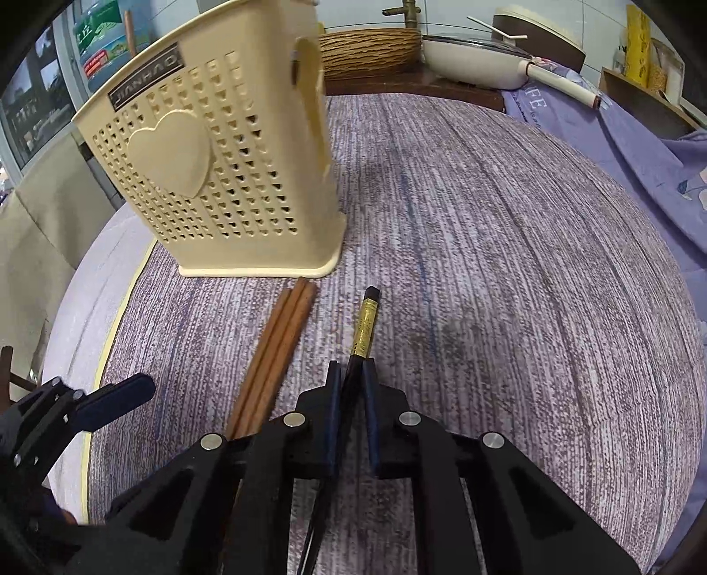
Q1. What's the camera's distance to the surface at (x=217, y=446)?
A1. About 63 mm

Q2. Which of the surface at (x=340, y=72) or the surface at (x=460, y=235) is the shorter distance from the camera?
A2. The surface at (x=460, y=235)

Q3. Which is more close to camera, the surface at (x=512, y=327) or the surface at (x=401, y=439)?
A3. The surface at (x=401, y=439)

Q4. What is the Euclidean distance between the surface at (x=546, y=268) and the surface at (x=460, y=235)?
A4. About 66 mm

